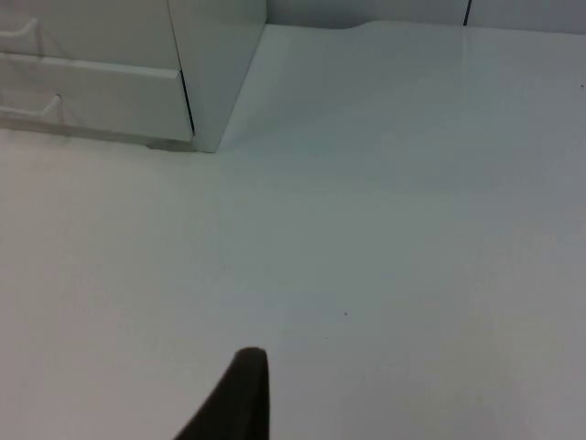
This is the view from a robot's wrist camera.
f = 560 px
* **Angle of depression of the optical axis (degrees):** 48
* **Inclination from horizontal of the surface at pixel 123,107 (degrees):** 88
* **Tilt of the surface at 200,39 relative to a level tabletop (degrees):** 89
